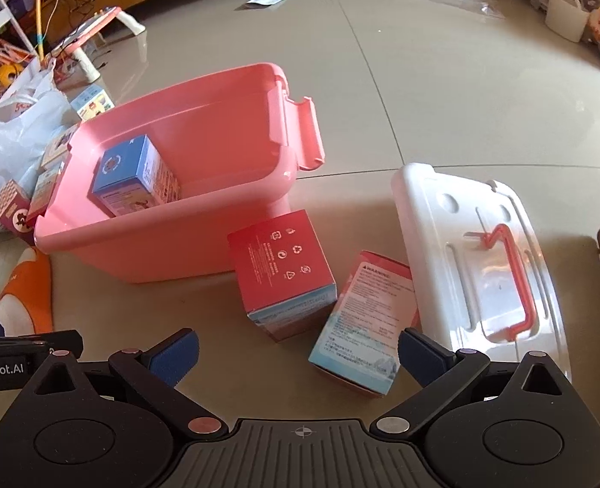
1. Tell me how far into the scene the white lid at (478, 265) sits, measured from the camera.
about 24.7 cm
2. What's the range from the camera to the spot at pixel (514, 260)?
about 25.2 cm
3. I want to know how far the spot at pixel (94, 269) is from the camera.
about 39.1 cm
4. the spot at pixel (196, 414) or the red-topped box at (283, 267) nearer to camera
the spot at pixel (196, 414)
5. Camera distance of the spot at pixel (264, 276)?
about 22.3 cm
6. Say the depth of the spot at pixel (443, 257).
about 23.8 cm
